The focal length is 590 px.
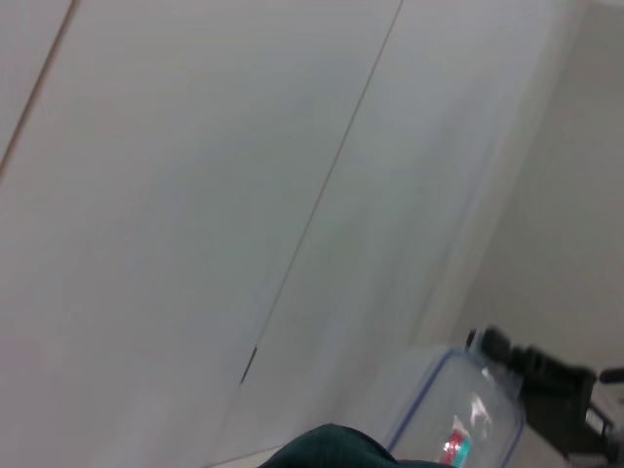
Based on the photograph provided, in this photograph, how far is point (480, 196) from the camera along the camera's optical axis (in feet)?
4.297

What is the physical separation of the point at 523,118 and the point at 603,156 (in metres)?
0.302

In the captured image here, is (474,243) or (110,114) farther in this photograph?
(474,243)

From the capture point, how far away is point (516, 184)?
5.329ft

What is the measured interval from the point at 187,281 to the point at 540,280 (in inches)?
49.73

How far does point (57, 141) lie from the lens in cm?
35.0

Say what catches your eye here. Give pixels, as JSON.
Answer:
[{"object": "lunch box", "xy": [458, 419]}]

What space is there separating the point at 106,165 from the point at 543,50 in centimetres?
120.2

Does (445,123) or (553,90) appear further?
(553,90)

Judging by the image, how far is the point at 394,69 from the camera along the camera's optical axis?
70.8 centimetres

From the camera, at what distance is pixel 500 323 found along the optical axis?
61.73 inches

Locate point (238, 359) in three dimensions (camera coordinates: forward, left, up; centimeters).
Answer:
(63.4, 7.1, -13.1)

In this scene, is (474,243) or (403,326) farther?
(474,243)

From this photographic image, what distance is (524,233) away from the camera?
1.590m

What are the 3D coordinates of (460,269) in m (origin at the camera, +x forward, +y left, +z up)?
(1.415, -0.369, -0.078)

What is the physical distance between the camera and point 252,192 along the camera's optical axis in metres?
0.543

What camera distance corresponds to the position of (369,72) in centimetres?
65.8

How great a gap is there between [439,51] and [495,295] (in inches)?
36.89
